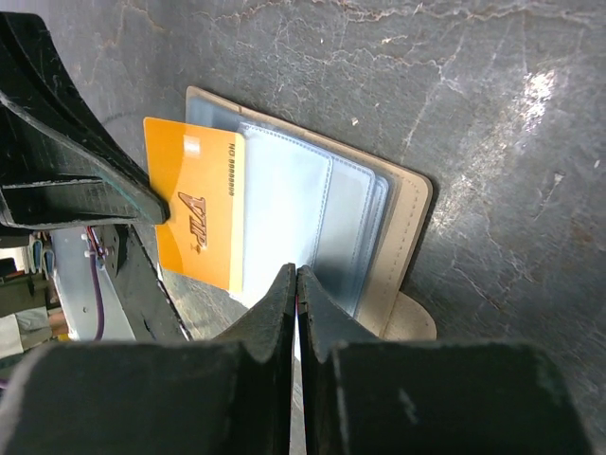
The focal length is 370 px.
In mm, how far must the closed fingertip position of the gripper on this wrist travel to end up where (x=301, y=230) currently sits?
17

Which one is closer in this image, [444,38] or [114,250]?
[444,38]

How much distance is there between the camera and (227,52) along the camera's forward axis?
18.3cm

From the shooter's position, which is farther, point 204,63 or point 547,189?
point 204,63

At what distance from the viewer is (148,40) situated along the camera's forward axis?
0.826ft

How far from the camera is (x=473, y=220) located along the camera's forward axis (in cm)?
10.6

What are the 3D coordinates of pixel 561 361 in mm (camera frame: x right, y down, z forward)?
(67, 34, 95)

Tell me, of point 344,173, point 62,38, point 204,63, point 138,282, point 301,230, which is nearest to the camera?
point 344,173

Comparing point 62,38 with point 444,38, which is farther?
point 62,38

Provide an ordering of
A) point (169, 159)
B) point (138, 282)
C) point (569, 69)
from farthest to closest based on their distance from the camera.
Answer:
point (138, 282)
point (169, 159)
point (569, 69)

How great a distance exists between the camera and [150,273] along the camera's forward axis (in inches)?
12.97

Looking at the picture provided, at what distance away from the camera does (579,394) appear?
9.3 centimetres

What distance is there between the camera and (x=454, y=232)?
111 millimetres

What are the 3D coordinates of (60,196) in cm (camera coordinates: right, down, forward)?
(-12.8, -1.7, 19.5)

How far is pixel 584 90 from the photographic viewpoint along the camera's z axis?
0.270 feet

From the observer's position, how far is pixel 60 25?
0.432 metres

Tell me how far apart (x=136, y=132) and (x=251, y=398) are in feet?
0.993

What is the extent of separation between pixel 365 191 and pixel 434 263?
1.27 inches

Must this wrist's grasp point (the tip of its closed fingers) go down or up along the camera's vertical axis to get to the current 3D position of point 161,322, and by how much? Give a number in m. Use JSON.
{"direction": "down", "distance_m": 0.065}

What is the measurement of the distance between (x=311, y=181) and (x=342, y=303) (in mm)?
48

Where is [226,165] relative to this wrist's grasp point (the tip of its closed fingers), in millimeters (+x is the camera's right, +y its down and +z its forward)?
(-32, -46, 19)

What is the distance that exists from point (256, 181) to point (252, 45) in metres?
0.062

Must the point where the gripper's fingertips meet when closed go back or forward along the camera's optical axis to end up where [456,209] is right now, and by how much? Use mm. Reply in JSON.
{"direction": "back", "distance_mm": 40}

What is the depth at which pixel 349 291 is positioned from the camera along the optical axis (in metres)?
0.138

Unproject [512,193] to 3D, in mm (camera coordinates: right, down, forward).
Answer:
(56, -9, 97)

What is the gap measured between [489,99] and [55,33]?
1.790ft
